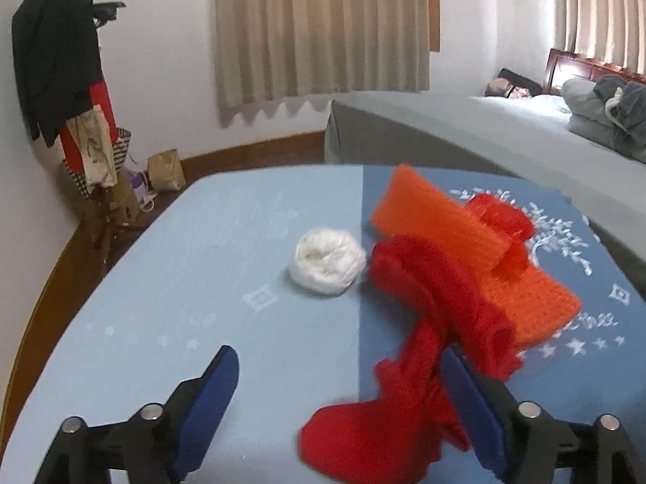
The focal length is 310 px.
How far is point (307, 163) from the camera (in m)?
2.12
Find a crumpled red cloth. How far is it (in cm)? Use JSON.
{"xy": [420, 324], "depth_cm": 18.0}
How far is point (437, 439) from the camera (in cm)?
12.9
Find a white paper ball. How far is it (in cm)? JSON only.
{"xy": [327, 261], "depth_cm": 22.5}
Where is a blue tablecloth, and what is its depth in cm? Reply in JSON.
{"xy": [259, 374], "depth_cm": 18.4}
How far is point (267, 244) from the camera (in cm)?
30.0
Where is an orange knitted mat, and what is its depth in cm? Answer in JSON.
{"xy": [466, 243], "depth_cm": 21.8}
